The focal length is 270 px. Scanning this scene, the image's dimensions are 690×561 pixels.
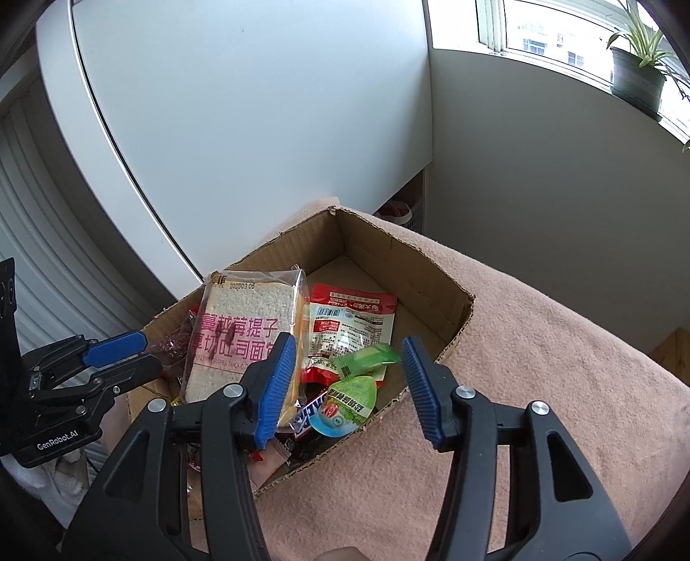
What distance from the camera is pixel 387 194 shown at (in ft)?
1.822

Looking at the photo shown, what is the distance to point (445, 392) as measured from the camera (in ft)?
0.250

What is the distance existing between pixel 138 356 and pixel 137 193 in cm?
15.8

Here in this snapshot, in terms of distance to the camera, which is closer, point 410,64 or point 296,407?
point 296,407

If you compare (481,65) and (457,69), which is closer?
(481,65)

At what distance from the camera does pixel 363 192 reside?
48.4 cm

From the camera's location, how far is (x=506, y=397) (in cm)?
16.4

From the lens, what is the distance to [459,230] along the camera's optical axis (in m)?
0.745

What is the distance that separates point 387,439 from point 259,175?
0.310 metres

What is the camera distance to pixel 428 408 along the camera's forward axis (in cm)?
7.5

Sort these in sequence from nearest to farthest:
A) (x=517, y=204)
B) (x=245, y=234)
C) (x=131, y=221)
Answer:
(x=131, y=221), (x=245, y=234), (x=517, y=204)

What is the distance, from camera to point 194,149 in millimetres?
221

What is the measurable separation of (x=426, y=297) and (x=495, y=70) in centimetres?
53.5

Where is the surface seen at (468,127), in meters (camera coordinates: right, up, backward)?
(0.292, 0.344, -0.515)

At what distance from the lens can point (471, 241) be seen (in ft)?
2.426

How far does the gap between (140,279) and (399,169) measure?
549 millimetres

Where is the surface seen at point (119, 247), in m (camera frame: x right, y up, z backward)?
(-0.332, 0.036, -0.284)

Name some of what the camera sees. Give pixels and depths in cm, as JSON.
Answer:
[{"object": "wrapped toast slice", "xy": [242, 328], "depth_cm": 16.6}, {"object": "red-and-white pouch", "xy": [349, 319], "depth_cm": 21.7}, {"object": "green jelly cup", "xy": [345, 406], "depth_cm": 14.7}, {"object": "cardboard box", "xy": [431, 263], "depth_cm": 18.4}, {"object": "white cabinet panel", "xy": [259, 130], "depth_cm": 27.0}, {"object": "green packet", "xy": [367, 358], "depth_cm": 18.7}]
